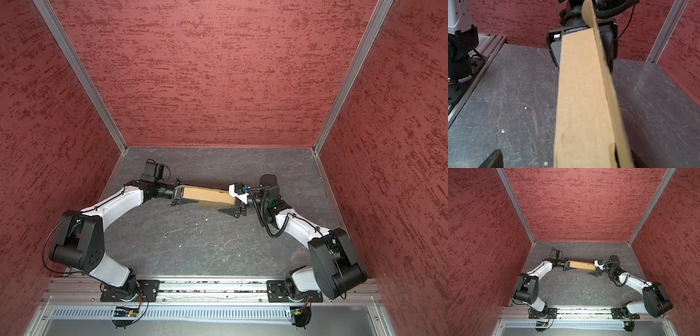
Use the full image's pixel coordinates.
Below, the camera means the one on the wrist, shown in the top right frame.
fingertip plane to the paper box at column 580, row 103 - 22 millimeters.
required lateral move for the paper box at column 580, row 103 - Right.
